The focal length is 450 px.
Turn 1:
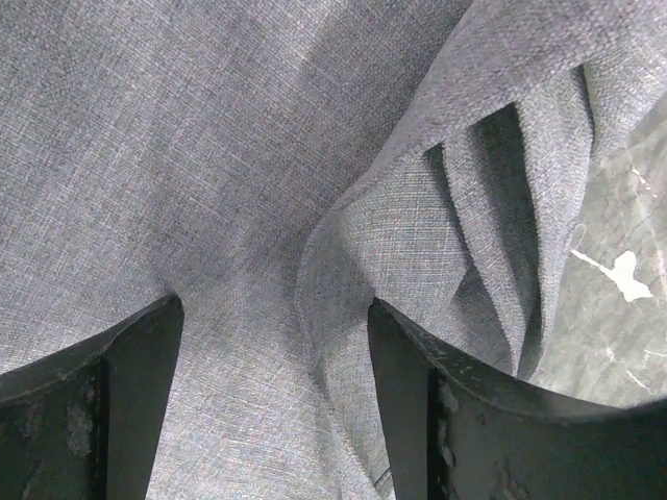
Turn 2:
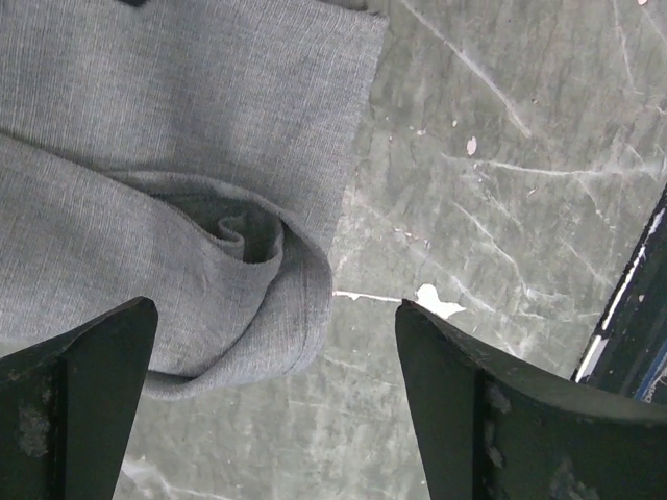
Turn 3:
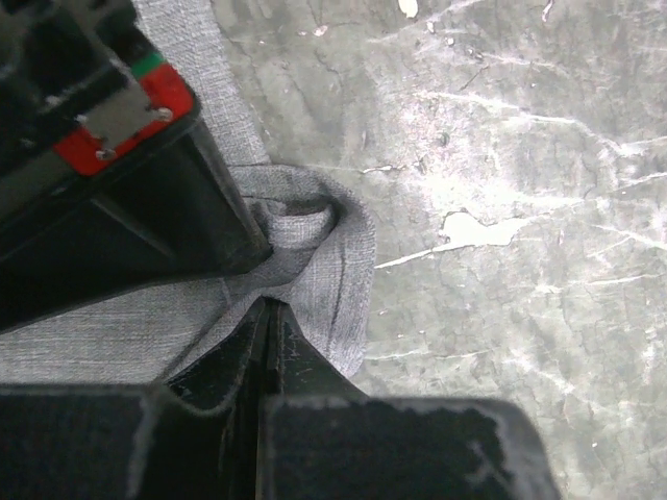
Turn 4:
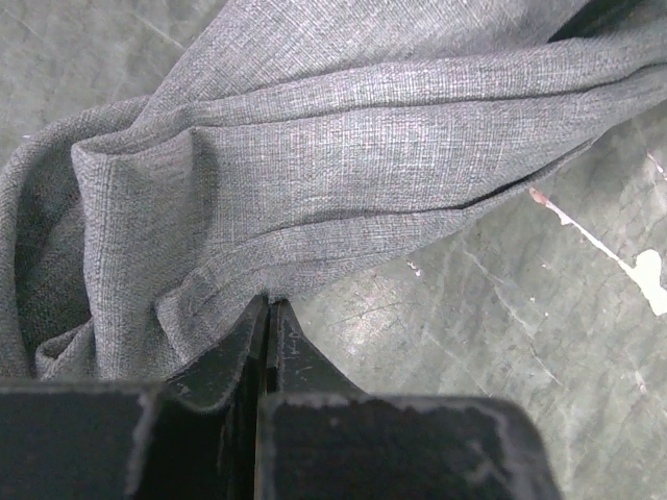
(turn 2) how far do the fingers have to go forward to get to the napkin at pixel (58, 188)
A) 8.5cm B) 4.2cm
B)
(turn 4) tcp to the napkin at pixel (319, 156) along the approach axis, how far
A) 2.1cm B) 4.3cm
A)
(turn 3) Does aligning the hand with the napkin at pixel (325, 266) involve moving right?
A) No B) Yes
B)
